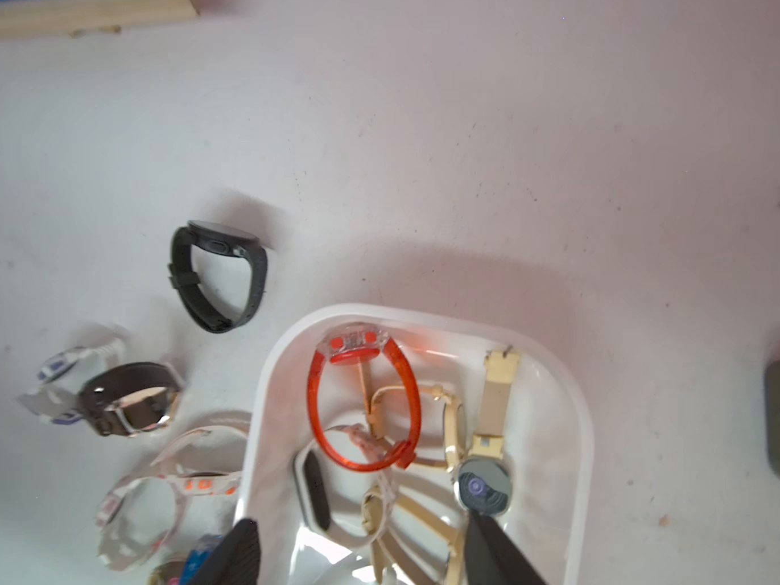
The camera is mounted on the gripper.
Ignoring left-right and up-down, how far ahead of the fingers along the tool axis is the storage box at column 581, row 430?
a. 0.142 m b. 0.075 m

b

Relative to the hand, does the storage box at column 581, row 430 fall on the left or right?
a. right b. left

a

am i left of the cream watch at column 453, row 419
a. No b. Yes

b

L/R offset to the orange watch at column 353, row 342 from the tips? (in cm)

1.0 cm to the left

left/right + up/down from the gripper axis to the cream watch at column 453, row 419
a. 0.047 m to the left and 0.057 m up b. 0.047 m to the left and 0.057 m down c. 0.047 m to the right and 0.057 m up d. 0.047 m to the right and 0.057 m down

d

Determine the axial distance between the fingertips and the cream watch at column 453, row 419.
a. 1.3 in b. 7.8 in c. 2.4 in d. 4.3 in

d

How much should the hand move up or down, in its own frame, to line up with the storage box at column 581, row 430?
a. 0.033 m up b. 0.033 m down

b

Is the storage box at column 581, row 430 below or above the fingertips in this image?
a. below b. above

b

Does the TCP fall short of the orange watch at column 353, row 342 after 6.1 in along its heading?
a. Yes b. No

b

